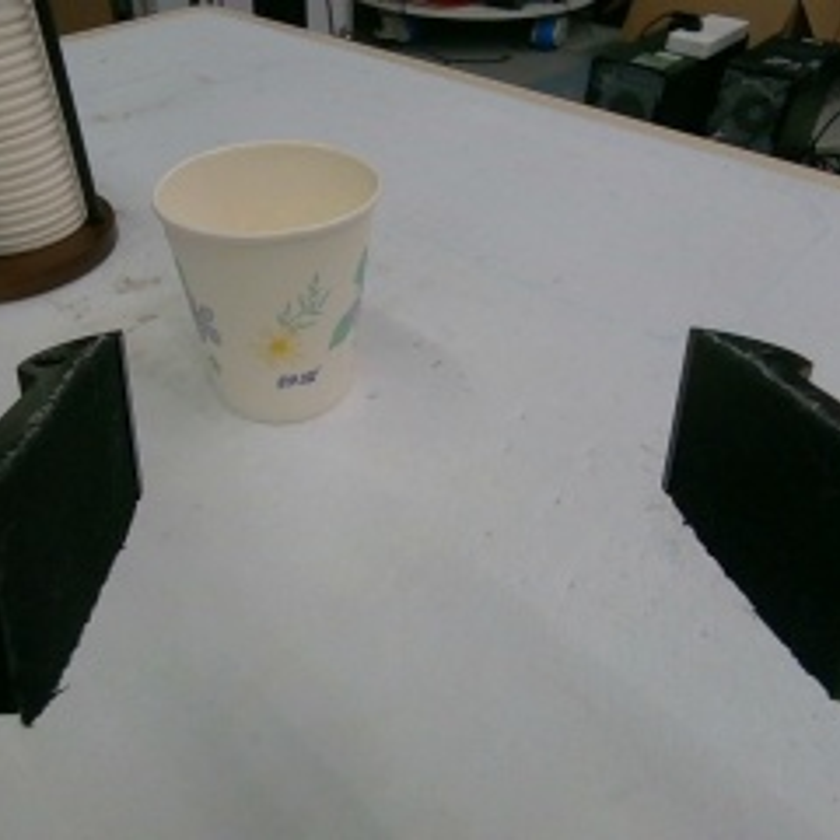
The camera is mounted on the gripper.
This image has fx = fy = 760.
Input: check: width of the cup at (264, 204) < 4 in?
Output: Yes.
